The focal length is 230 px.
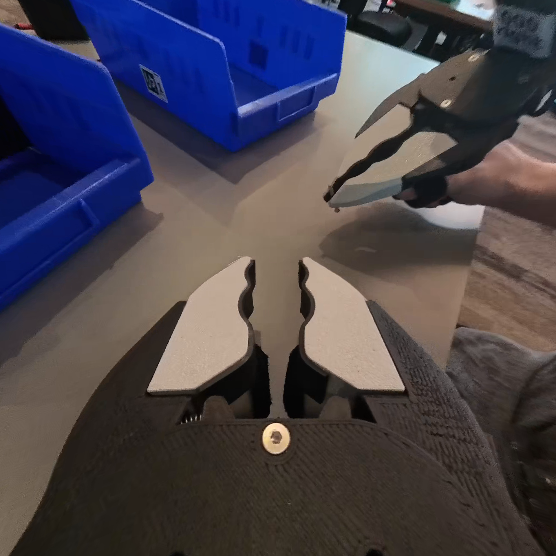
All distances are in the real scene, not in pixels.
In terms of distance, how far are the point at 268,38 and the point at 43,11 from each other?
34.5cm

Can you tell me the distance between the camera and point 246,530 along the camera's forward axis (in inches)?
1.50

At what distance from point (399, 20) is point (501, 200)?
2443mm

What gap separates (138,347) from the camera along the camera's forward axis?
0.245ft

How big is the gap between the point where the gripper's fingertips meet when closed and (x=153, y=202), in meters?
0.164

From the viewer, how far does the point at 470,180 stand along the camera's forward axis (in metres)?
0.202

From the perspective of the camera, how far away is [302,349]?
74mm

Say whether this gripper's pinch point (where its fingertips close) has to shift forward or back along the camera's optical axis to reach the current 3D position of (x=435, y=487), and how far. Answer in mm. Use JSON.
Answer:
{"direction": "back", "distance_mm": 101}

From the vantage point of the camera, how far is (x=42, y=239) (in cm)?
14.9

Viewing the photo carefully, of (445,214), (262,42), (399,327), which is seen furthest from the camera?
(262,42)

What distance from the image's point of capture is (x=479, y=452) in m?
0.050

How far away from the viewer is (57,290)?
0.175 m

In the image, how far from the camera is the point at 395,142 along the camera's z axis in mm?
185

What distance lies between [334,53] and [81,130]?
32.1cm

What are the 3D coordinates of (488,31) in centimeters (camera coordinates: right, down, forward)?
(99.6, -116.7, 110.6)

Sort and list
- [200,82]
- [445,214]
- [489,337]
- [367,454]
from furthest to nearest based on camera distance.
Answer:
1. [489,337]
2. [445,214]
3. [200,82]
4. [367,454]

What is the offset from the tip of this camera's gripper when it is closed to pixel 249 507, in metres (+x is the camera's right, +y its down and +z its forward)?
(-0.004, 0.050, -0.103)

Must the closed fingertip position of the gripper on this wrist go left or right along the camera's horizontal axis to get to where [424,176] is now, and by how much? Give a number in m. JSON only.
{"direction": "right", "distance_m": 0.105}

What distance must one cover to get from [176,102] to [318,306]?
1.087ft

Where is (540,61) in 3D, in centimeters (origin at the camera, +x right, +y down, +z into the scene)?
(16.6, -13.7, 14.7)

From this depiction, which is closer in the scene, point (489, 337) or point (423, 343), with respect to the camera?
point (423, 343)

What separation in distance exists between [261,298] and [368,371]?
13.1 cm

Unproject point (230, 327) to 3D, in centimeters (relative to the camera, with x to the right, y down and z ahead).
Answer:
(-1.7, 1.7, 8.2)

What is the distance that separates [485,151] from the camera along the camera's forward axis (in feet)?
0.510

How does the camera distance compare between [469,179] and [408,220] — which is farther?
[408,220]

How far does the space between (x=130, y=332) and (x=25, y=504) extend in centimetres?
9.3

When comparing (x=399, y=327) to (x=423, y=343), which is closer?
(x=399, y=327)
